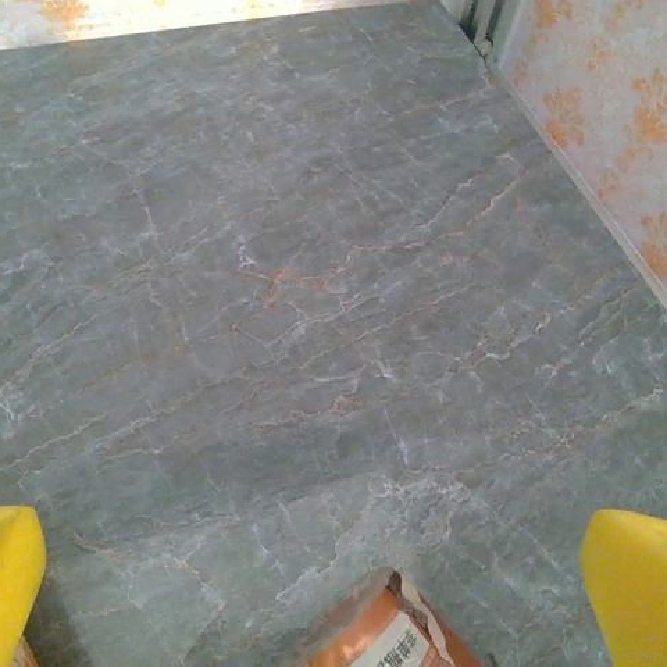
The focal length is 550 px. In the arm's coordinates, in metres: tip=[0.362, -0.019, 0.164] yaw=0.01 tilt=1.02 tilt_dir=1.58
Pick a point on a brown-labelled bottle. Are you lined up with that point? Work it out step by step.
Brown-labelled bottle: pixel (384, 632)
Spot straight below the gripper: (312, 613)
Offset right in the image ≈ 0.022 m
Offset up in the image ≈ -0.010 m
Image right, in the arm's axes = (cos(yaw), sin(yaw)) = (cos(0.01), sin(0.01)) = (1.000, 0.010)
Image up, in the arm's axes = (-sin(yaw), cos(yaw)) = (-0.010, 1.000)
Move = offset right · image right + offset up · image up = 0.022 · (1.000, 0.010) + (-0.010) · (-0.010, 1.000) = (0.022, -0.010) m
Target = tip + move = (0.362, -0.019) + (0.022, -0.010) = (0.384, -0.029) m
Distance to move = √(0.022² + (-0.010)²) = 0.024 m
Lined up (within 0.02 m)? 0.024 ≥ 0.02, so no
